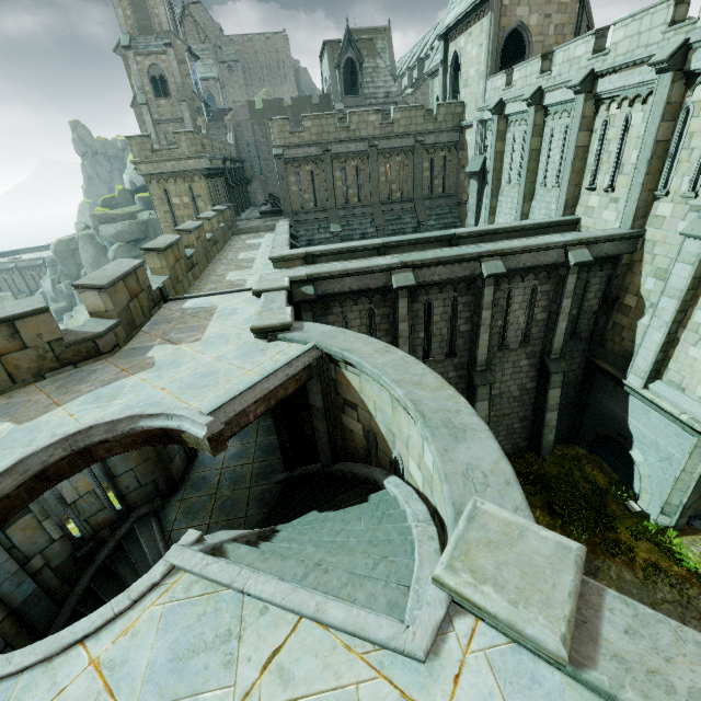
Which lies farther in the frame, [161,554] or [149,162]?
[149,162]

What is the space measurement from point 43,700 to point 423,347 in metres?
12.8

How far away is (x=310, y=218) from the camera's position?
25.7 meters

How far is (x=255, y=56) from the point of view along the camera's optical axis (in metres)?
64.7

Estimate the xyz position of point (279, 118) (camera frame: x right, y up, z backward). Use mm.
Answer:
(-4523, 14830, -22438)

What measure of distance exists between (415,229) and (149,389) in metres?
23.4

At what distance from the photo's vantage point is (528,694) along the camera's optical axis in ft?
8.04

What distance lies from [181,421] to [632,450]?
16.5m

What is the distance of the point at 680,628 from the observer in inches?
101

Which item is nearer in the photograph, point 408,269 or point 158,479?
point 158,479

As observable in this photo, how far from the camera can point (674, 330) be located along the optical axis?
11812 millimetres

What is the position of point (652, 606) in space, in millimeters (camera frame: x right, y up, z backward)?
(9719, -8237, -11289)

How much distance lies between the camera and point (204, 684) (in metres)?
2.66

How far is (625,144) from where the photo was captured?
13.0 m

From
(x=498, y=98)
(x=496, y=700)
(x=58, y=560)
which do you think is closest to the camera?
(x=496, y=700)

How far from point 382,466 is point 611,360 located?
39.9ft

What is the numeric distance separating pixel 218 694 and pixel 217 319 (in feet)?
26.0

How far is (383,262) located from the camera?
11.9m

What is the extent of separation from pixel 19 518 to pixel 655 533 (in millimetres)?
19423

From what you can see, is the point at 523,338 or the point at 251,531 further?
the point at 523,338

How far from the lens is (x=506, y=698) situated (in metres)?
2.45

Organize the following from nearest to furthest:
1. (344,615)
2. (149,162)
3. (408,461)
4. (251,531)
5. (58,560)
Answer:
(344,615) → (251,531) → (408,461) → (58,560) → (149,162)

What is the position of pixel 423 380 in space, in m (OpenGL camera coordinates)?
(1.19, -0.49, -5.71)
